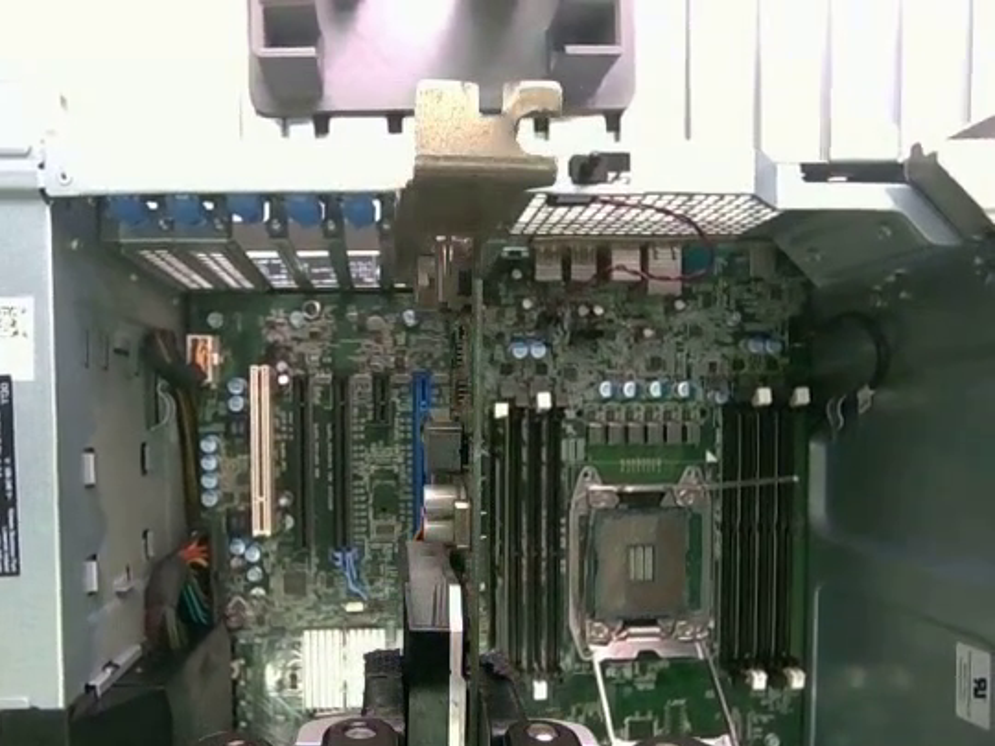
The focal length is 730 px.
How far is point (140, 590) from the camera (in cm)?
30.7
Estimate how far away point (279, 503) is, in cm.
37.3
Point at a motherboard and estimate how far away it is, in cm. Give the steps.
Pixel: (612, 391)
Opposite edges: (199, 500), (802, 508)
Span in the image = sqrt((802 - 199)^2 + (508 - 500)^2) = 603 px
Actual span ≈ 31.7 cm
Distance = focal length * actual span / span in the image = 730 * 31.7 / 603 = 38.4 cm
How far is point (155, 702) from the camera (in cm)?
26.2
